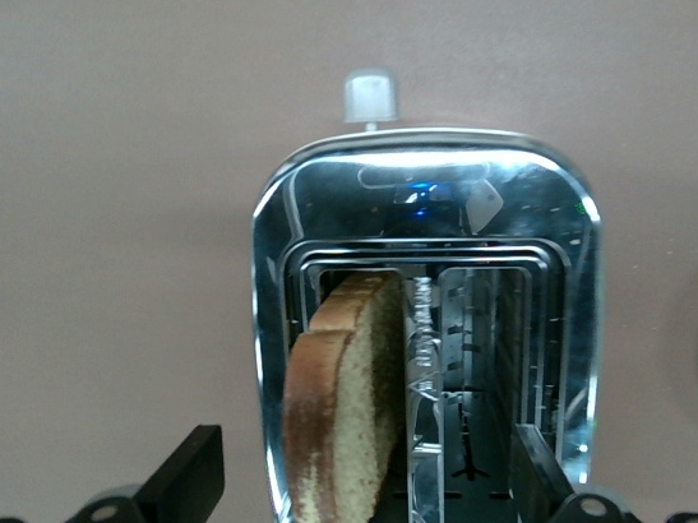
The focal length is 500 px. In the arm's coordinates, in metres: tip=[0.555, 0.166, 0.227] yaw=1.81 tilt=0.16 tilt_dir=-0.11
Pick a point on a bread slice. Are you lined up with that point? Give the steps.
Bread slice: pixel (342, 416)
Going straight down, the gripper lands at: (386, 343)
Offset right in the picture ~ -0.013 m
Offset up in the picture ~ -0.005 m
Picture right, in the arm's axes = (cos(yaw), sin(yaw)) = (cos(1.81), sin(1.81)) = (-0.237, 0.972)
Picture up, in the arm's axes = (-sin(yaw), cos(yaw)) = (-0.972, -0.237)
Move = offset right * picture right + offset up * picture up = -0.013 * (-0.237, 0.972) + (-0.005) * (-0.972, -0.237) = (0.008, -0.011) m
Target = tip + move = (0.555, 0.166) + (0.008, -0.011) = (0.563, 0.155) m
Length of the move = sqrt(0.008**2 + (-0.011)**2) = 0.014 m
Lined up (within 0.02 m)? 0.014 < 0.02, so yes
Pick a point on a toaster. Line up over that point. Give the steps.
Toaster: pixel (481, 217)
Going straight down, the gripper lands at: (386, 343)
Offset right in the picture ~ 0.042 m
Offset up in the picture ~ 0.063 m
Picture right, in the arm's axes = (cos(yaw), sin(yaw)) = (cos(1.81), sin(1.81)) = (-0.237, 0.972)
Picture up, in the arm's axes = (-sin(yaw), cos(yaw)) = (-0.972, -0.237)
Move = offset right * picture right + offset up * picture up = 0.042 * (-0.237, 0.972) + 0.063 * (-0.972, -0.237) = (-0.071, 0.026) m
Target = tip + move = (0.555, 0.166) + (-0.071, 0.026) = (0.484, 0.192) m
Length of the move = sqrt((-0.071)**2 + 0.026**2) = 0.076 m
Already lined up (within 0.02 m)? 0.076 >= 0.02, so no
